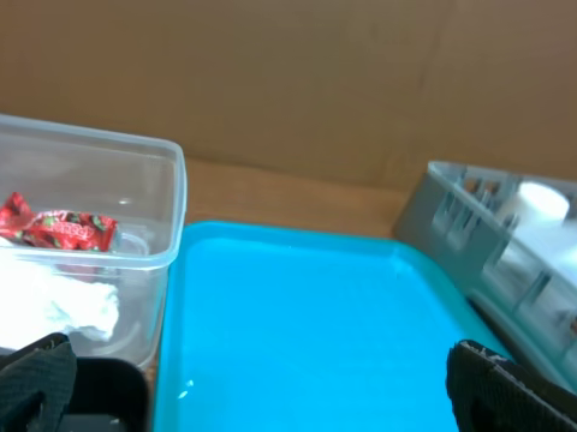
<question>is the red snack wrapper more right than the gripper fingers</question>
<answer>no</answer>
<question>what's the forward distance to the red snack wrapper from the fingertips along the tool axis
In inches, please.</question>
<answer>7.8in</answer>
